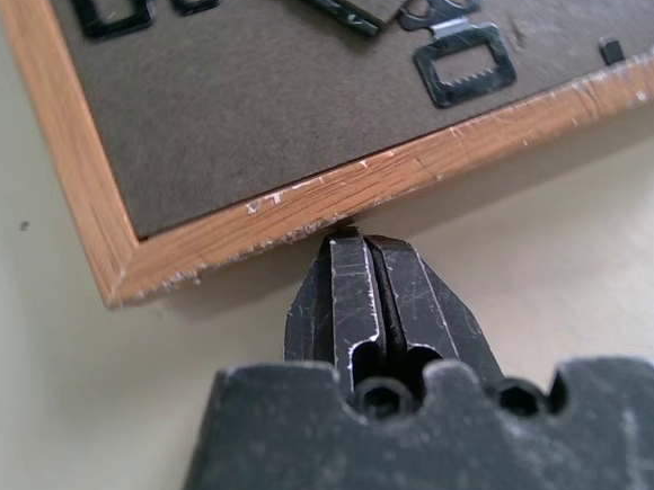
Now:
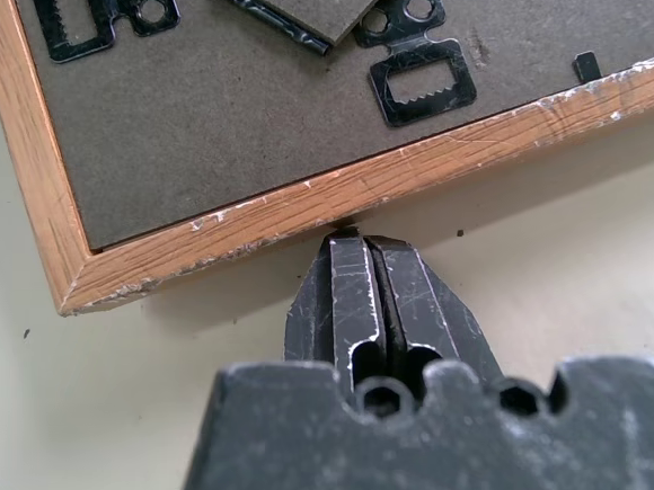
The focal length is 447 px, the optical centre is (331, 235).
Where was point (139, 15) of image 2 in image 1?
moved
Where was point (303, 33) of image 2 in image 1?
moved
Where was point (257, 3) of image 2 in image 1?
moved
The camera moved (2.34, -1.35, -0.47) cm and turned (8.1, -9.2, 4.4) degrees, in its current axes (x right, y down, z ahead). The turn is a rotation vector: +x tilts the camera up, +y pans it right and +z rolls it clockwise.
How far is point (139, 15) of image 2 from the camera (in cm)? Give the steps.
Match in image 1: it moved, so can't triangulate
Estimated depth: about 9.9 cm
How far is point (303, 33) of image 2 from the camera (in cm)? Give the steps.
Match in image 1: it moved, so can't triangulate
Estimated depth: about 9.7 cm
